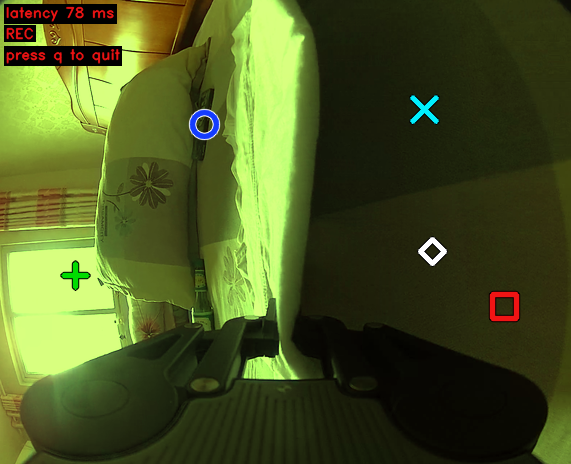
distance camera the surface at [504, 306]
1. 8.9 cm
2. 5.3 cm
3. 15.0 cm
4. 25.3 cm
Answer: 1. 8.9 cm
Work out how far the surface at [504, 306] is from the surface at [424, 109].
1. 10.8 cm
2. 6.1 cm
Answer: 1. 10.8 cm
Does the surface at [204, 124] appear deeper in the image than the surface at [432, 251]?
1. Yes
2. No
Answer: 1. Yes
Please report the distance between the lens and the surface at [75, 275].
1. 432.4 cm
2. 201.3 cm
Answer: 2. 201.3 cm
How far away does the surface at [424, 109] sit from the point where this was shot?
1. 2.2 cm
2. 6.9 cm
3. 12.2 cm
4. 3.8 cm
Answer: 3. 12.2 cm
